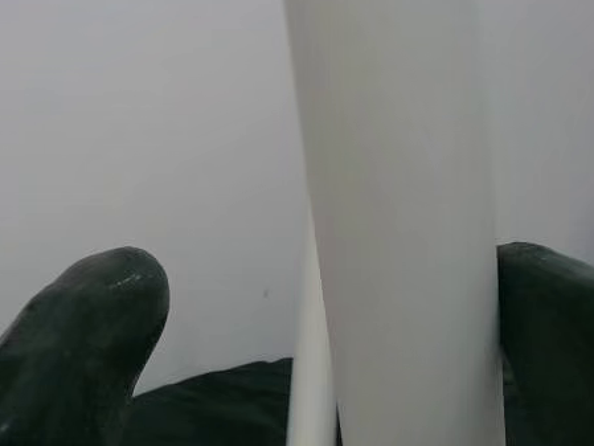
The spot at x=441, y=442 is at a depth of 84 mm.
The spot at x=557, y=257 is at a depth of 82 mm.
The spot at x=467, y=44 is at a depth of 79 mm.
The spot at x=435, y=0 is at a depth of 76 mm.
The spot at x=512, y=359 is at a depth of 84 mm.
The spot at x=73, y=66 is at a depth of 504 mm.
